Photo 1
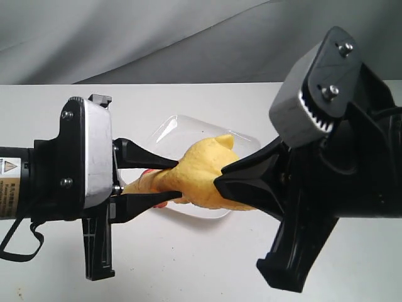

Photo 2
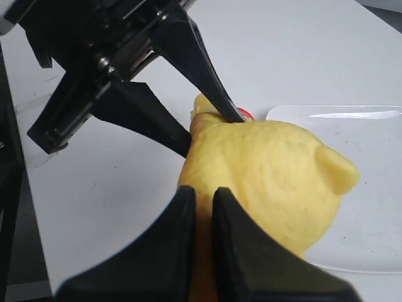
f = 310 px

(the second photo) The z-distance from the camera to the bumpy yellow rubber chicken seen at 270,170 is 14.3 centimeters.
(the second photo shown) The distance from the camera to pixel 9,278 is 33.5 centimeters.
